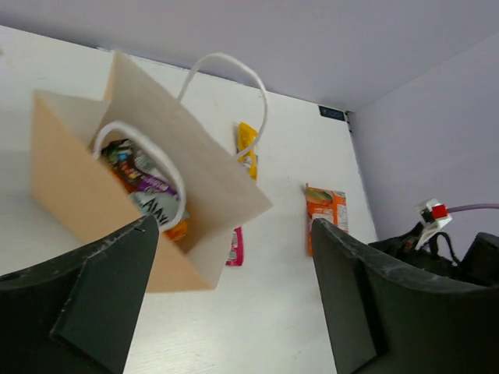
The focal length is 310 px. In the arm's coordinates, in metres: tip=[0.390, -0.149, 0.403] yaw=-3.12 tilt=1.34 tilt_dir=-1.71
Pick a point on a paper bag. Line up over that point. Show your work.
Paper bag: pixel (75, 191)
Going straight down, the gripper lands at: (96, 287)
Gap right in the image ~ -0.062 m
Gap up in the image ~ 0.073 m
Image right, in the arm's axes = (cos(yaw), sin(yaw)) = (cos(-3.12), sin(-3.12)) = (-1.000, -0.022)
Image up, in the arm's axes = (-sin(yaw), cos(yaw)) = (0.022, -1.000)
Move = gap right * image right + gap up * image up = -0.062 * (-1.000, -0.022) + 0.073 * (0.022, -1.000) = (0.064, -0.072) m
Goal = tip + move = (0.390, -0.149) + (0.064, -0.072) = (0.454, -0.221) m
Distance to move = sqrt(0.064**2 + (-0.072)**2) = 0.096 m
Lined up before moving (within 0.02 m)? 0.096 >= 0.02, so no
